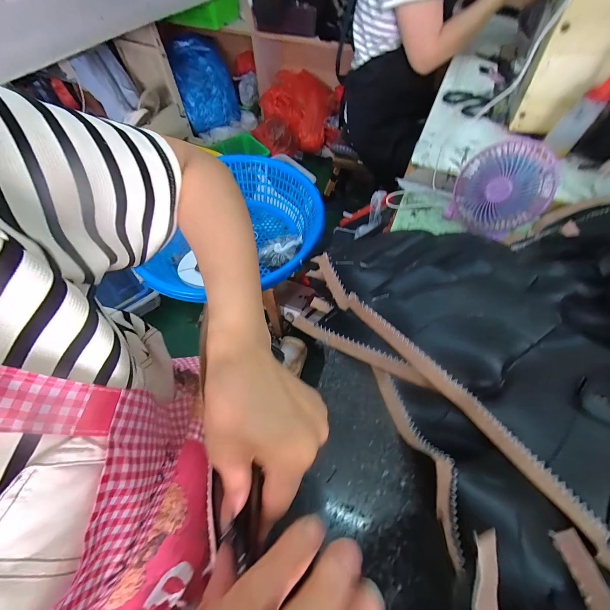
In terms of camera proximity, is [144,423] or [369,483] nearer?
[144,423]

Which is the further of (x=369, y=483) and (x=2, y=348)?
(x=369, y=483)

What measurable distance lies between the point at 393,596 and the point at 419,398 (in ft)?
0.533

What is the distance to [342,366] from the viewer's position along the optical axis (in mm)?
320

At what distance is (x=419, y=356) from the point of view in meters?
0.271

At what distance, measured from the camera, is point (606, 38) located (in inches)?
17.16

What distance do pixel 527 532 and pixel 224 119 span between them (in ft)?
6.650

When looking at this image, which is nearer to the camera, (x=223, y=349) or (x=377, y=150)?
(x=223, y=349)

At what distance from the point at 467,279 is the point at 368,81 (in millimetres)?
914

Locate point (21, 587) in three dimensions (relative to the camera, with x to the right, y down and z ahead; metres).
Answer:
(-0.155, 0.155, 0.143)

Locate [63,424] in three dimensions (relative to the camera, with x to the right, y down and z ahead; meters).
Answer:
(-0.141, 0.070, 0.154)

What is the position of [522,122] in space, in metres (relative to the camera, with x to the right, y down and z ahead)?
(0.465, -0.391, 0.561)

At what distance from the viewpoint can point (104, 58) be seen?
1.167m

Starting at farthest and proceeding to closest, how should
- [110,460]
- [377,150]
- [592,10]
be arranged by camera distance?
[377,150] → [592,10] → [110,460]

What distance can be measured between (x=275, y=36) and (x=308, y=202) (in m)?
1.130

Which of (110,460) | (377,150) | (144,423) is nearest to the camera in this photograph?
(110,460)

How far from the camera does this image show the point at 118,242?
0.671 feet

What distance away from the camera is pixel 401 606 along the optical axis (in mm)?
211

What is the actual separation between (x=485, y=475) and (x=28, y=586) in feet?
1.065

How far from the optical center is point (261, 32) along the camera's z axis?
4.154 feet

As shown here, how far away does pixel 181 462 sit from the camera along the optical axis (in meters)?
0.289

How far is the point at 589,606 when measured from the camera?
17.4 cm

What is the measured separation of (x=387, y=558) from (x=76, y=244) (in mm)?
352
